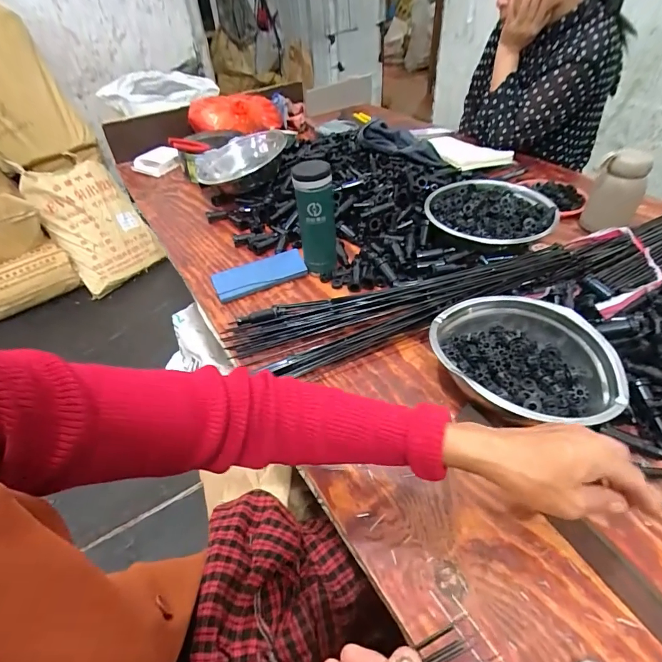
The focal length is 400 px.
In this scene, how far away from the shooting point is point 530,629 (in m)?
0.33

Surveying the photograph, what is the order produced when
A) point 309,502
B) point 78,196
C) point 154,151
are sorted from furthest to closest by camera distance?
point 78,196, point 154,151, point 309,502

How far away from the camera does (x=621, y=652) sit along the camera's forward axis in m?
0.32

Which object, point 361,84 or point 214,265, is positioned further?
point 361,84

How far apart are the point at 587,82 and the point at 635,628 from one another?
1.06 metres

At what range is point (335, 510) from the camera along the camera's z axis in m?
0.42

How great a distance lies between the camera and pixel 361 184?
84.0cm

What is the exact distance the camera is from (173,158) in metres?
1.19

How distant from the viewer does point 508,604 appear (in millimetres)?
348

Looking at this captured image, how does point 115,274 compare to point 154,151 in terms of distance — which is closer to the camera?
point 154,151

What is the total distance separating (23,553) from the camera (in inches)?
7.07

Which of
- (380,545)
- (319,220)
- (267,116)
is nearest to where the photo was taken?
(380,545)

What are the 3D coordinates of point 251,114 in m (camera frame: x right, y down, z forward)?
(-0.295, -0.800, 1.465)

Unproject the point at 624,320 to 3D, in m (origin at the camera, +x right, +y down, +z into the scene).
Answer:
(0.385, -0.014, 0.519)

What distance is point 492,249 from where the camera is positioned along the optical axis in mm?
670

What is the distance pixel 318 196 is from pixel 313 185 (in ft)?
0.07

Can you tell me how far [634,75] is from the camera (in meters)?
1.45

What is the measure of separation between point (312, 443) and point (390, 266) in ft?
1.36

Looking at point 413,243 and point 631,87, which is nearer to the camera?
point 413,243

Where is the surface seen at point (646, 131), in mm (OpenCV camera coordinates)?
(1121, -708, 1405)

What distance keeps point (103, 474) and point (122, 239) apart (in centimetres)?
239.7

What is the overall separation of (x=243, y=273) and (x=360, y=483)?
1.449ft

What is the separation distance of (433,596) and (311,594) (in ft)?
0.80
